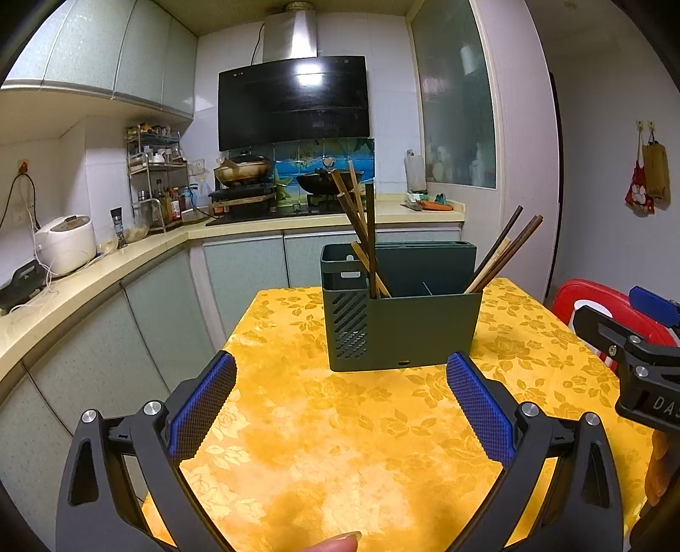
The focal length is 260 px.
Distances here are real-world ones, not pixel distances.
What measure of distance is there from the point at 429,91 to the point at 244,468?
1.654 m

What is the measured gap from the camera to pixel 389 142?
1.385m

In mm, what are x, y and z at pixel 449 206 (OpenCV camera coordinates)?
(486, -337, 1059)

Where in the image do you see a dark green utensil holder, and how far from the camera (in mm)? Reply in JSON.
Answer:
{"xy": [404, 323], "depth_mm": 323}

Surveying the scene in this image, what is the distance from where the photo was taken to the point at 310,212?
110.3cm

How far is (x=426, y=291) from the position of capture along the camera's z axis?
350 millimetres

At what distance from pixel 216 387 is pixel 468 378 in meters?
0.099

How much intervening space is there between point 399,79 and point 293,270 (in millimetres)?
1332

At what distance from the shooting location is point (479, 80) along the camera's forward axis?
0.648m

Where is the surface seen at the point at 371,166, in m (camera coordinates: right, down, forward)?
(0.188, -0.684, 1.441)

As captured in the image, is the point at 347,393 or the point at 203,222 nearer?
the point at 347,393

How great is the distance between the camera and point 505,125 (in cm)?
61.9

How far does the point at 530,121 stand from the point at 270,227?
108.2 centimetres

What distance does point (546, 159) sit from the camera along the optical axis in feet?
2.148

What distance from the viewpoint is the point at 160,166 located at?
1040 millimetres

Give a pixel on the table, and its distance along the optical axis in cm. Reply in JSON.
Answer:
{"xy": [340, 446], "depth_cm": 24.0}

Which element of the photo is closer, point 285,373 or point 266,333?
point 285,373

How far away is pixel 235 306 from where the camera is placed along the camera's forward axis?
113.0 cm

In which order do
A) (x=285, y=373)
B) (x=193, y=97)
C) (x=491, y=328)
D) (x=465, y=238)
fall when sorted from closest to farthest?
(x=285, y=373), (x=491, y=328), (x=465, y=238), (x=193, y=97)
